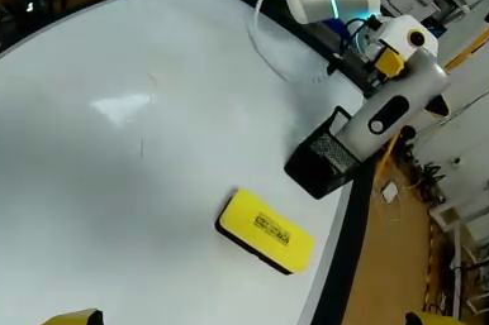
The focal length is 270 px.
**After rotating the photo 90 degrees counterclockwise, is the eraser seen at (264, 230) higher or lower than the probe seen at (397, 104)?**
lower

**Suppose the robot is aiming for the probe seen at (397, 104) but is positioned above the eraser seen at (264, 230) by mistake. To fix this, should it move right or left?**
right

